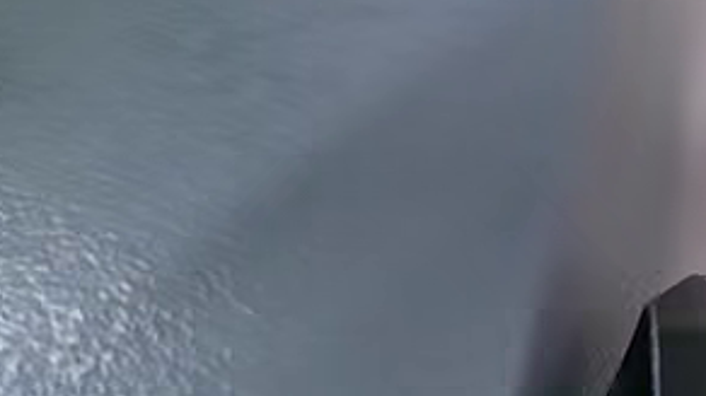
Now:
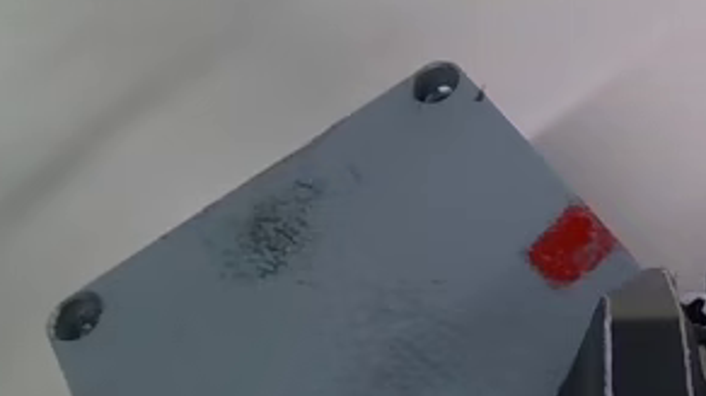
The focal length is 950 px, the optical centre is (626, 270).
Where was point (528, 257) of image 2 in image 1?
moved
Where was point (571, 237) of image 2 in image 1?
moved
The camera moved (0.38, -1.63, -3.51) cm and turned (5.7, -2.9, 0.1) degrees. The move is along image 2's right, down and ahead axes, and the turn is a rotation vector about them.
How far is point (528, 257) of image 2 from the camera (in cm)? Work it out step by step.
Same point in image 1: it moved, so can't triangulate
Depth ≈ 12.4 cm
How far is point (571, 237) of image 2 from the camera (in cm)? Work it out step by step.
Same point in image 1: it moved, so can't triangulate
Depth ≈ 12.5 cm
